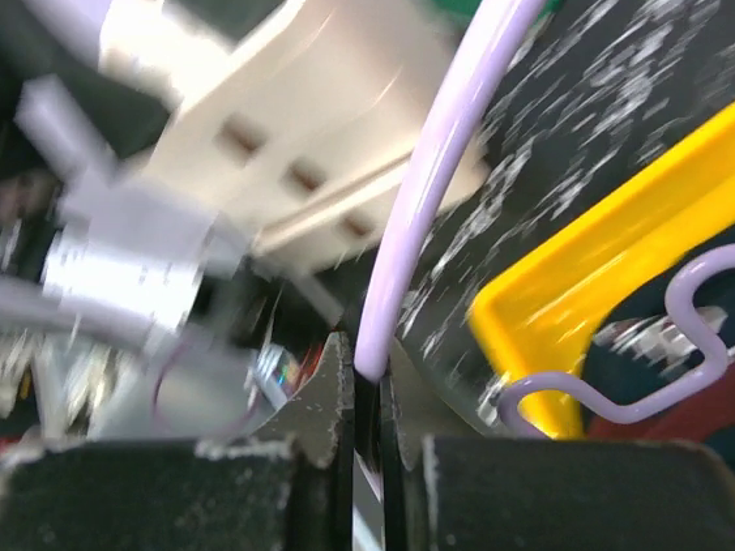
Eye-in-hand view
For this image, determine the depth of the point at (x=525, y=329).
That's 0.434 meters.
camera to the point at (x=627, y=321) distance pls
It's about 0.369 meters away.
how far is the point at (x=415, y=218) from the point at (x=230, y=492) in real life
About 0.056 meters, straight-line.
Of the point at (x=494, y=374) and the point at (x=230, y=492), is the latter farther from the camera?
No
